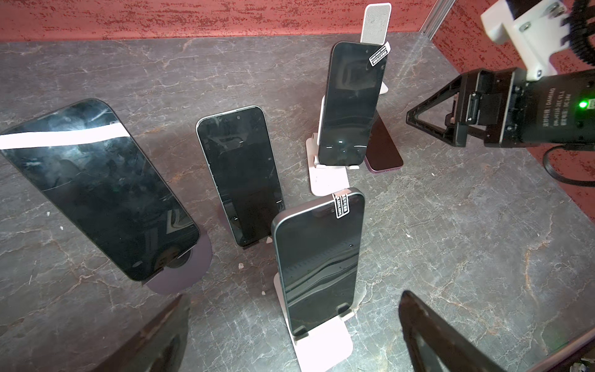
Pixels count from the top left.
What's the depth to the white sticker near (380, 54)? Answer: Maybe 253 millimeters.
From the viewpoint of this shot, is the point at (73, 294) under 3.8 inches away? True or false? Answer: false
